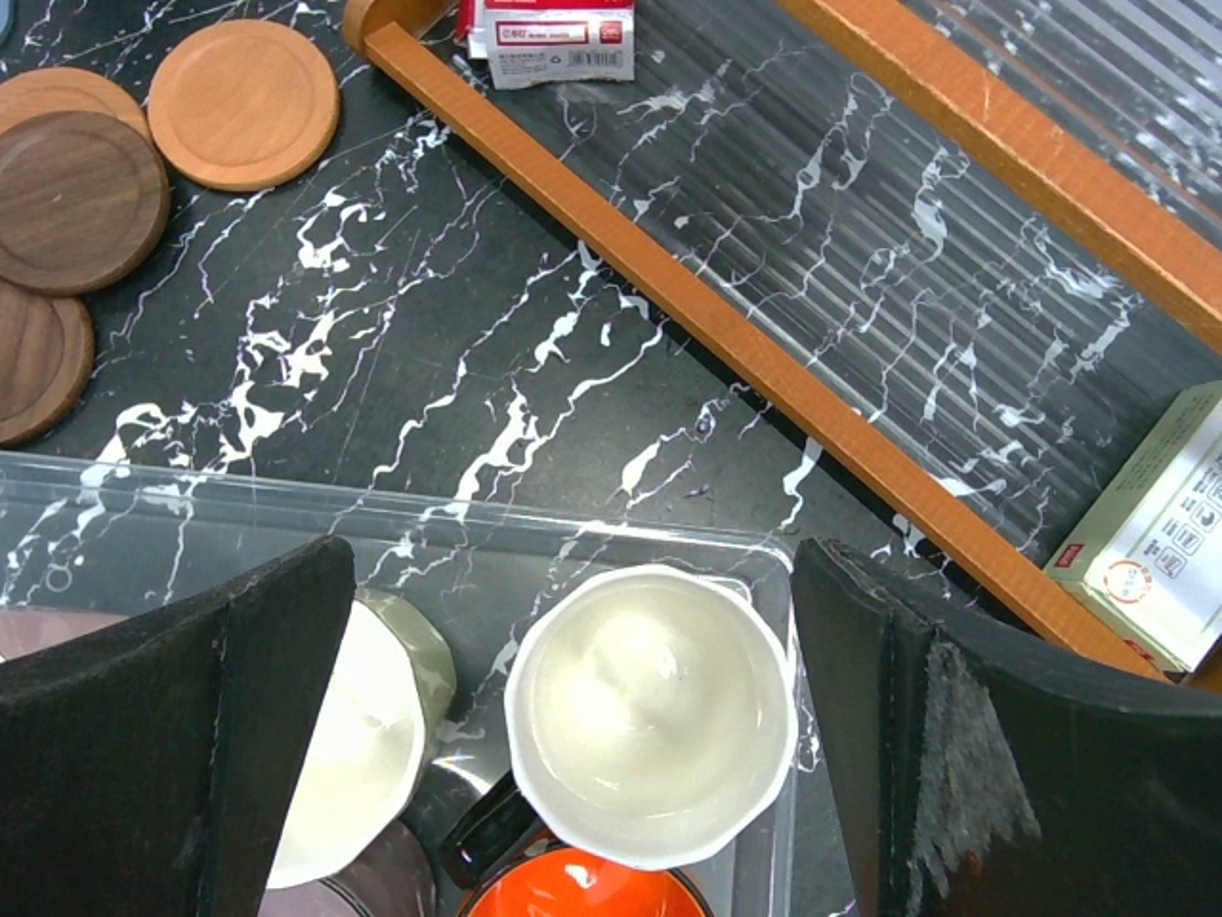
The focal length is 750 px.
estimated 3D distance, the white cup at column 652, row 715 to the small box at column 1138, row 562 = 8 inches
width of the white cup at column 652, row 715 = 3 inches
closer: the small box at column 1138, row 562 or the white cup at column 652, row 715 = The white cup
